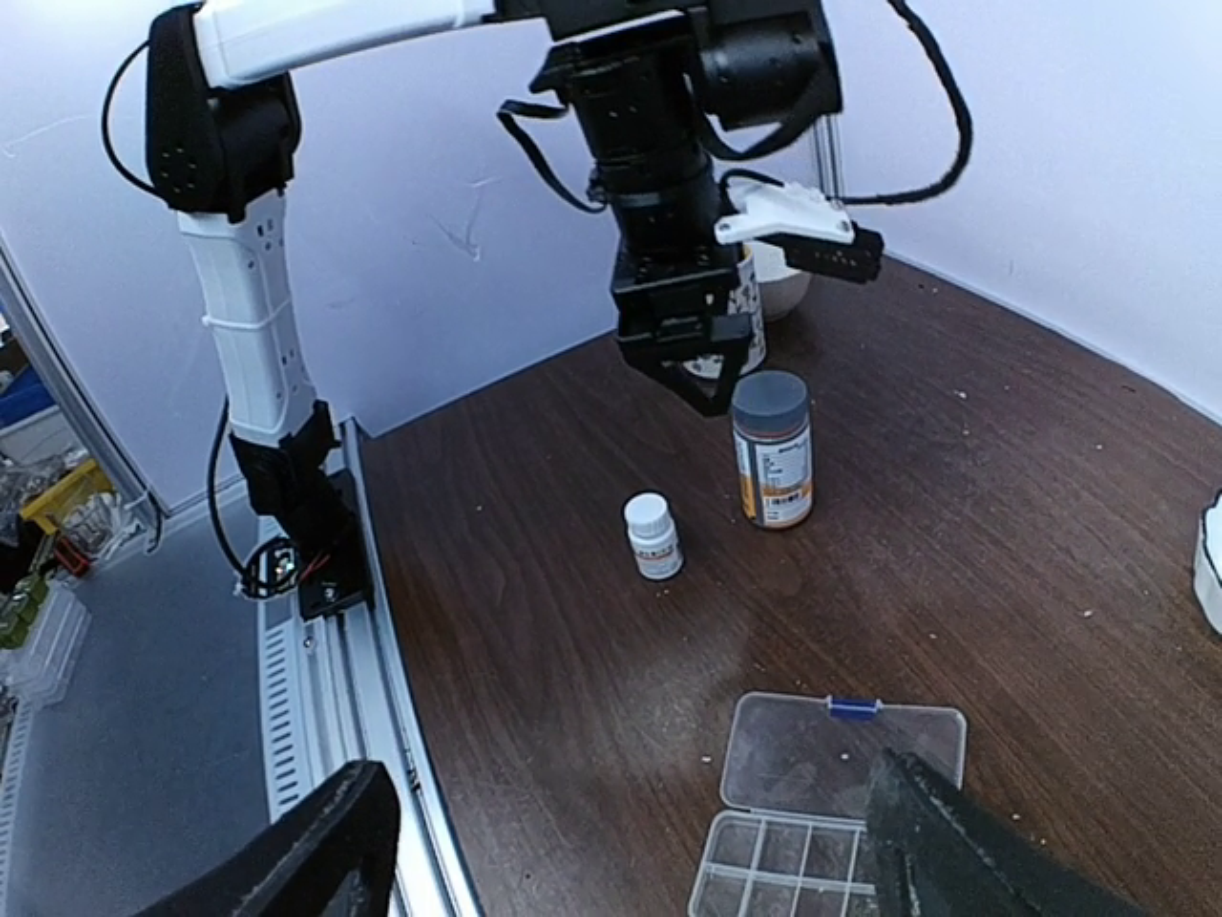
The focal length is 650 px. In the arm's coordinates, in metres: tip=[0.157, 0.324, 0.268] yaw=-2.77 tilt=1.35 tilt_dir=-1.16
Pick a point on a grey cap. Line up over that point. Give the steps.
Grey cap: at (770, 402)
Spot straight below the gripper: below the picture
Offset right in the picture: about 0.068 m
Offset up in the picture: about 0.310 m
Picture right, in the arm's axes = (cos(yaw), sin(yaw)) = (cos(-2.77), sin(-2.77)) = (-0.932, -0.363)
Picture up, in the arm's axes = (-sin(yaw), cos(yaw)) = (0.363, -0.932)
Move = offset right * picture right + offset up * picture up = 0.068 * (-0.932, -0.363) + 0.310 * (0.363, -0.932) = (0.049, -0.314) m
Target = tip + move = (0.157, 0.324) + (0.049, -0.314) = (0.206, 0.010) m
Distance to move = sqrt(0.049^2 + (-0.314)^2) = 0.318 m
Lined up already (within 0.02 m)? 0.318 >= 0.02, so no
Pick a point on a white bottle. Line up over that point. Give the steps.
White bottle: at (646, 514)
Spot straight below the gripper: below the picture
Offset right in the picture: about -0.026 m
Offset up in the picture: about 0.281 m
Picture right, in the arm's axes = (cos(yaw), sin(yaw)) = (cos(-2.77), sin(-2.77)) = (-0.932, -0.363)
Picture up, in the arm's axes = (-sin(yaw), cos(yaw)) = (0.363, -0.932)
Move = offset right * picture right + offset up * picture up = -0.026 * (-0.932, -0.363) + 0.281 * (0.363, -0.932) = (0.126, -0.252) m
Target = tip + move = (0.157, 0.324) + (0.126, -0.252) = (0.283, 0.072) m
Distance to move = sqrt(0.126^2 + (-0.252)^2) = 0.282 m
Lined up already (within 0.02 m)? 0.282 >= 0.02, so no
